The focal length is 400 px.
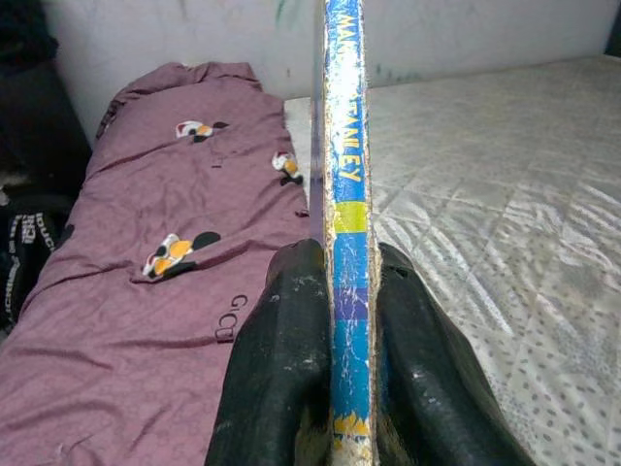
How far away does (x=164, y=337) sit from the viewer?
1.607 ft

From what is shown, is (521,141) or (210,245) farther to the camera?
(521,141)

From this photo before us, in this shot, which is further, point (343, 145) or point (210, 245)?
point (210, 245)

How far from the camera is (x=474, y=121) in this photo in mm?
1013

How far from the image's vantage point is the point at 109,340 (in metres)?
0.50

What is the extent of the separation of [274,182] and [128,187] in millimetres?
306

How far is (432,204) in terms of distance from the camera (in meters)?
0.72

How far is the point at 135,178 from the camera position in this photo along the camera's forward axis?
841 millimetres

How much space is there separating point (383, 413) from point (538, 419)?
436 millimetres

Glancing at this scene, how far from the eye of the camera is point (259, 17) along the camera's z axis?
1140mm

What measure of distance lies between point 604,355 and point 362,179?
0.52m

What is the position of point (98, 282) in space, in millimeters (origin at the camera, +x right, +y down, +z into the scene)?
(-326, 77, 598)

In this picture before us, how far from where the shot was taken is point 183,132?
3.202 feet

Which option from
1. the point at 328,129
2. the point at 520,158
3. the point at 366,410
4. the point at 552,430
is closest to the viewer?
the point at 366,410

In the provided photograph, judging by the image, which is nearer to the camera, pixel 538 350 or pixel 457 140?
pixel 538 350

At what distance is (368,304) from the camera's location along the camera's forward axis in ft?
0.23

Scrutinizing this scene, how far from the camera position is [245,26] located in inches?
45.05

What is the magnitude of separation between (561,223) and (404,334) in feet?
2.34

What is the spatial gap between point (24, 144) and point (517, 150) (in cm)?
110.3

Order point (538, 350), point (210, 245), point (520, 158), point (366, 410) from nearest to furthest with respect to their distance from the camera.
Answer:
point (366, 410)
point (538, 350)
point (210, 245)
point (520, 158)

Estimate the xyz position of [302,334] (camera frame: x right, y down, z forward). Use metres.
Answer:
(-0.002, 0.016, 0.062)

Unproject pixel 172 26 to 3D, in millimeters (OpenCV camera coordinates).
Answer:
(-396, -578, 1104)

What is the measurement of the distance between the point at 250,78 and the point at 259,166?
1.522 feet
